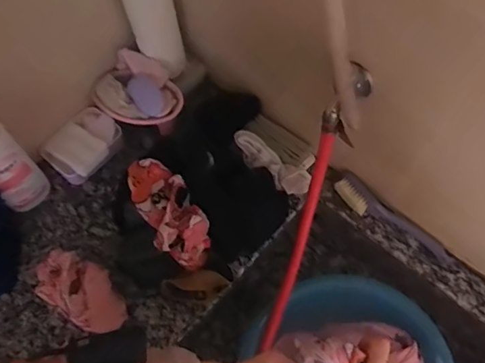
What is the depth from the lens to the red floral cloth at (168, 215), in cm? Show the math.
Edge pixels: (143, 158), (199, 268)
Actual span parallel to the image plane ≈ 18.1 cm
Span in pixels = √((199 - 143)² + (268 - 158)²) = 123 px
Focal length ≈ 460 px
Depth = focal length · actual span / span in pixels = 460 · 18.1 / 123 = 67.7 cm
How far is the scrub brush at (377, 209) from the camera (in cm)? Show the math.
Edge pixels: (339, 180), (447, 267)
Actual span parallel to the image plane ≈ 23.0 cm
Span in pixels = √((447 - 339)² + (267 - 180)²) = 139 px
Depth = focal length · actual span / span in pixels = 460 · 23.0 / 139 = 76.1 cm
